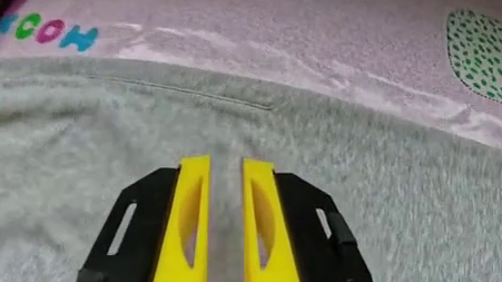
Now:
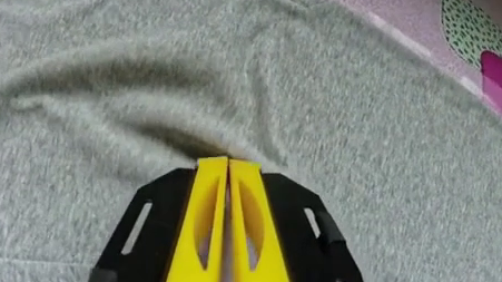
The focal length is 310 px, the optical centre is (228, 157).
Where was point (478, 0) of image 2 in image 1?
[494, 10]
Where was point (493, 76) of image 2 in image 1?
out of view
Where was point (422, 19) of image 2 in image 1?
[424, 59]
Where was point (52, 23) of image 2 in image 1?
[25, 154]
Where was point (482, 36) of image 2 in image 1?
out of view
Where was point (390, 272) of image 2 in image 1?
out of view
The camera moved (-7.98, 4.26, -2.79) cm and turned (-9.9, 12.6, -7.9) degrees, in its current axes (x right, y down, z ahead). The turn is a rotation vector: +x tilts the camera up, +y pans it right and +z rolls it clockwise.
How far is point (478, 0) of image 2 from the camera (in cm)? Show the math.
In image 1: (494, 10)
Lens distortion: too large to triangulate
Estimated depth: about 32.6 cm
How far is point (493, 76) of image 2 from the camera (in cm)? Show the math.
In image 1: out of view, so can't triangulate
Estimated depth: about 28.8 cm
